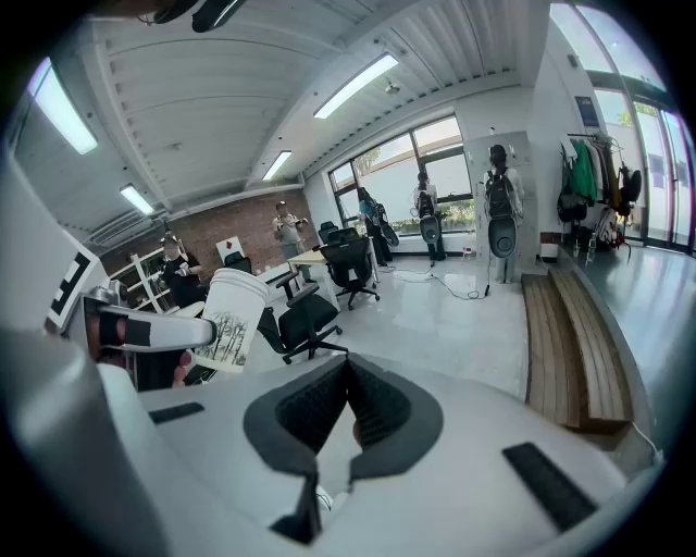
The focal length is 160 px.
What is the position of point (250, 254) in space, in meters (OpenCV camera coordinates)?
(-2.625, -0.604, 4.127)

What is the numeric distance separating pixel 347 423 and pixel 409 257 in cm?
316.1

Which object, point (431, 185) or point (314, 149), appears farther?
point (314, 149)

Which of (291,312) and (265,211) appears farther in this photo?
(265,211)

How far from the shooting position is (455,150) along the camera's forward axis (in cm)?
217.6

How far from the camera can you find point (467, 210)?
252.7 cm

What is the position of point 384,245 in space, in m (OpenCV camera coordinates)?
(0.781, -0.629, 3.281)

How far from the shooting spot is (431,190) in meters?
2.397

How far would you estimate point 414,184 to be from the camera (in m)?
3.007

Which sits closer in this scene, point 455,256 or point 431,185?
point 431,185

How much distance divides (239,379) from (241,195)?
4168mm

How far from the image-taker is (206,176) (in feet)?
7.808

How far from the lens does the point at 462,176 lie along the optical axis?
7.631 feet

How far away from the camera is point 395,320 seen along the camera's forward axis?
1664 mm

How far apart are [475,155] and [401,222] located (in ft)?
6.931

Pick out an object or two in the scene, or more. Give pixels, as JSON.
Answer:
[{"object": "bench", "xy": [574, 326]}]

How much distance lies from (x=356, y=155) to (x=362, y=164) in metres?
0.301

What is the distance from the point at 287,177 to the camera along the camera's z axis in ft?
14.344
